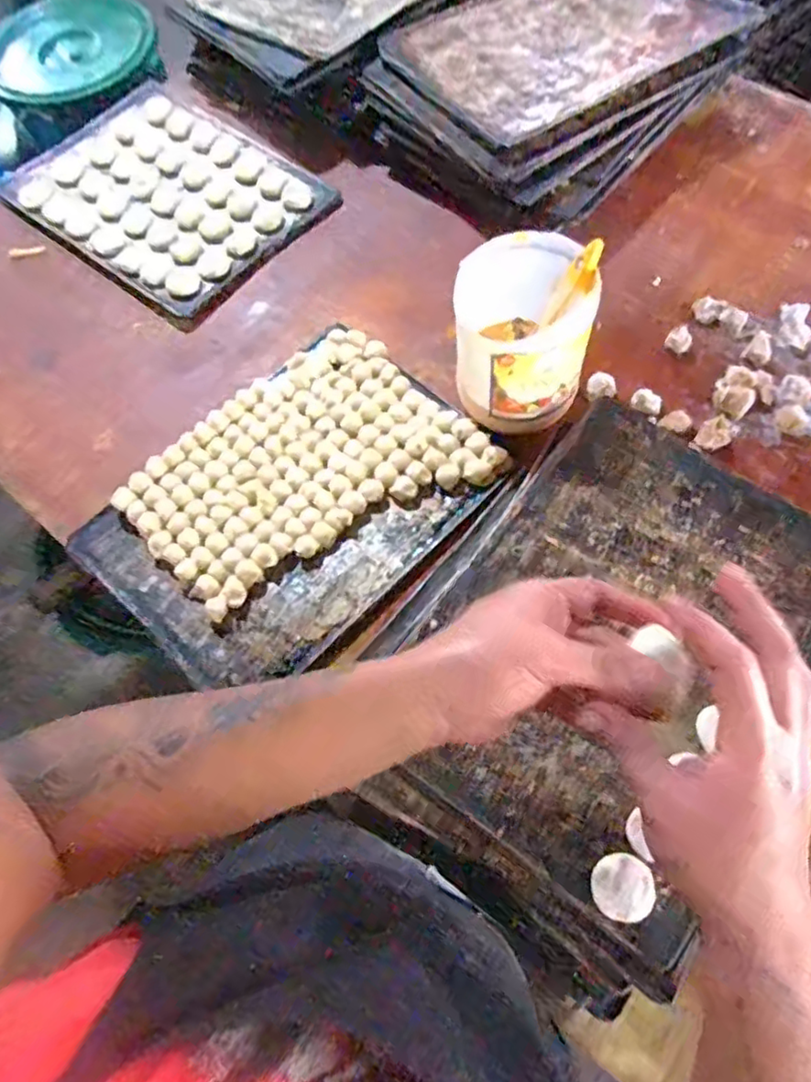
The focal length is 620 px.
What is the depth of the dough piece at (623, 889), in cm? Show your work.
Endpoints: (623, 852), (623, 925)
Actual size ≈ 5.9 cm
Size in the image = 925 - 852 = 73 px
Distance from the camera = focal length · actual size / size in the image = 620 · 5.9 / 73 = 50.1 cm
